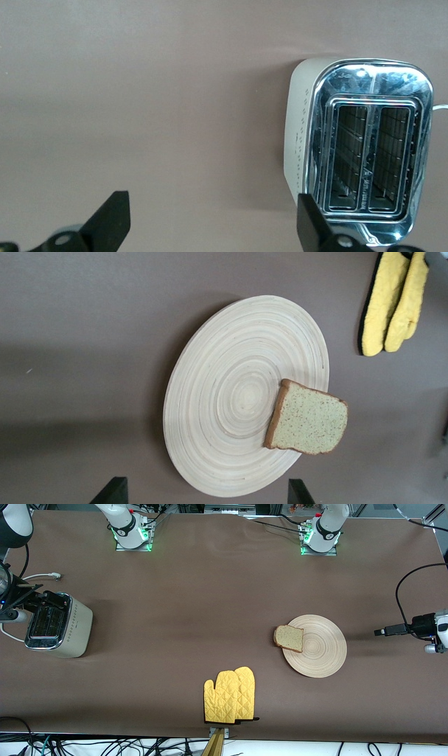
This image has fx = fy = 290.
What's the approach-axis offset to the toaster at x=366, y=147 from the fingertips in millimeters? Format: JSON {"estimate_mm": 191}
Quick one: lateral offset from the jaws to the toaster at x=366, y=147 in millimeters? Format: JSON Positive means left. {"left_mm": -178}
